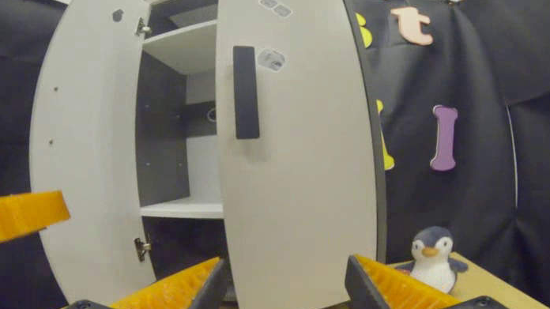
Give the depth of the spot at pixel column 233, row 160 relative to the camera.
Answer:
34.1 centimeters
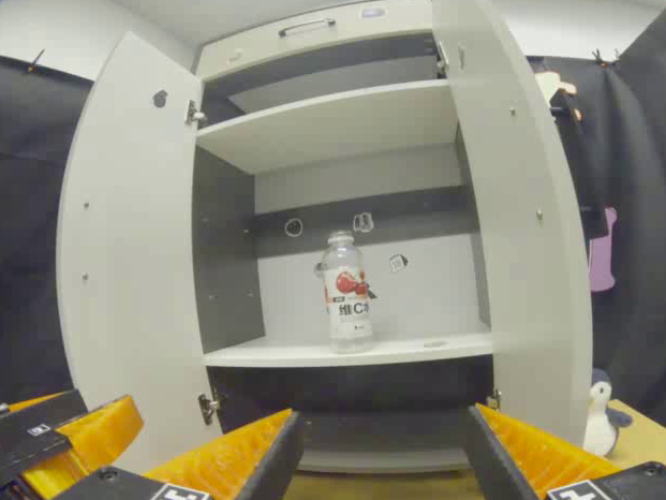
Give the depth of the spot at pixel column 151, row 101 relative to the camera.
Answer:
45.7 centimeters
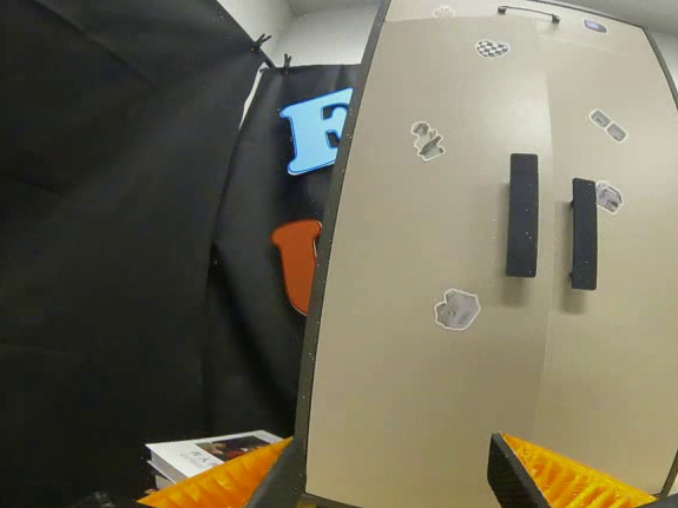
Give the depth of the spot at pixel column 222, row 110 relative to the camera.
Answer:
98.5 centimeters
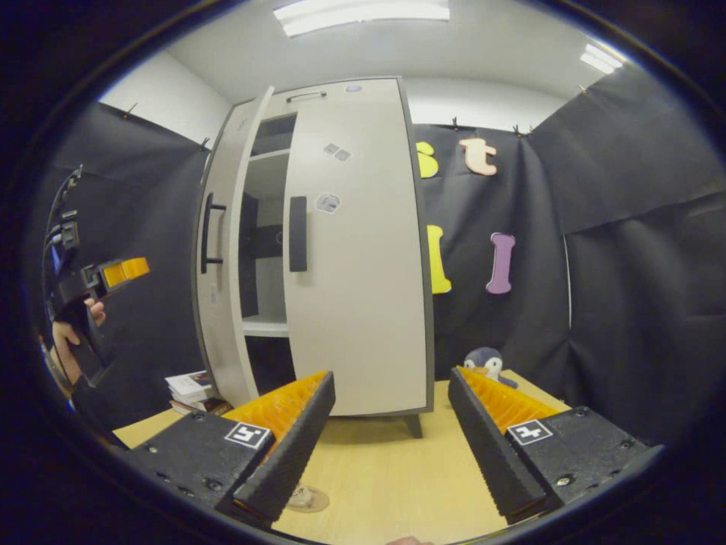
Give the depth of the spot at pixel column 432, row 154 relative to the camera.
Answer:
97.3 centimeters
